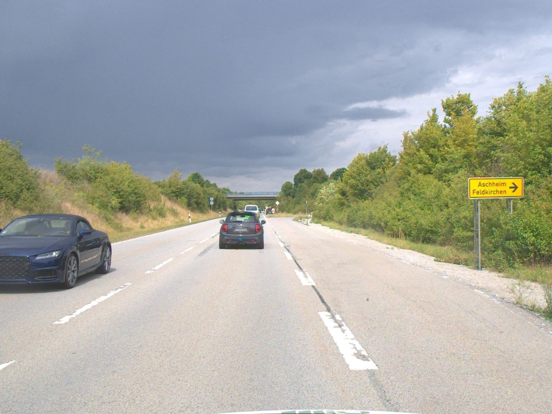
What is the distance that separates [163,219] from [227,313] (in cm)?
5404

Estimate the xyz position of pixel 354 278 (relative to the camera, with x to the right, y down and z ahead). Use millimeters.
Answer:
(1783, 1544, 12590)

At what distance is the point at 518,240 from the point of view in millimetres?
16043

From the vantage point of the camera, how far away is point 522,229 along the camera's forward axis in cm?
1600

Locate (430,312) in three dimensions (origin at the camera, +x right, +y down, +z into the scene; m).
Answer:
(2.34, 1.52, 8.36)

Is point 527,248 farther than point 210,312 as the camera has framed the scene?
Yes

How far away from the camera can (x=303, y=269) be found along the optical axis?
14710 millimetres

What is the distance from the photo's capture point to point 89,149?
50861 millimetres

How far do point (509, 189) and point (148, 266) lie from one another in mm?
10695

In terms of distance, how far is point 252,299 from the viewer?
9748mm

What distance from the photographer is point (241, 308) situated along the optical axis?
8811 millimetres

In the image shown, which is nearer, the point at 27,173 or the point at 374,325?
the point at 374,325

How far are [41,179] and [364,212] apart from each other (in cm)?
2374

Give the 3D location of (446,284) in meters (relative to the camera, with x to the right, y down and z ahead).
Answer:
(3.58, 1.54, 11.58)

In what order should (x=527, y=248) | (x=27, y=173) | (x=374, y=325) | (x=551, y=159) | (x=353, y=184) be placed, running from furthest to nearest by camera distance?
(x=353, y=184)
(x=27, y=173)
(x=551, y=159)
(x=527, y=248)
(x=374, y=325)

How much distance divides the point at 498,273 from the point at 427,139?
2225 cm

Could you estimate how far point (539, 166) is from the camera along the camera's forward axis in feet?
65.9

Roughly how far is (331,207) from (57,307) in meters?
59.5

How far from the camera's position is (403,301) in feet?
30.8

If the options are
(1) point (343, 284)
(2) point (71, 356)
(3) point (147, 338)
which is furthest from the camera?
(1) point (343, 284)

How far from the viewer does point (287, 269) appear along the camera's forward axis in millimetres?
14447

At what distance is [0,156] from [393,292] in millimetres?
26177

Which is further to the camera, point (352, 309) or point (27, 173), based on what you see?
point (27, 173)
